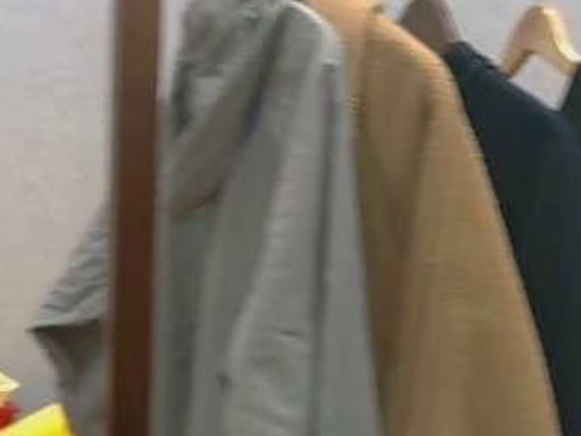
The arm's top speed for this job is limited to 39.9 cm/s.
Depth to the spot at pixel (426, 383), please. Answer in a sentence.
The scene depth at the spot at pixel (426, 383) is 0.437 meters.

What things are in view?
Hanging coats and dark clothing, hangers, an upright post, a pale wall, and some yellow and red items in the lower left corner.

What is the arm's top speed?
The arm's top speed is 39.9 cm/s.

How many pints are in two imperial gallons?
There are 16 pints in two imperial gallons.

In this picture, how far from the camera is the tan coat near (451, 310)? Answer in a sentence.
The depth of the tan coat near (451, 310) is 0.441 meters.

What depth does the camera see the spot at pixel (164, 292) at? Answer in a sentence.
The distance between the lens and the spot at pixel (164, 292) is 0.611 meters.

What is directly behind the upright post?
A grey coat.

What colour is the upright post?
Dark reddish brown.

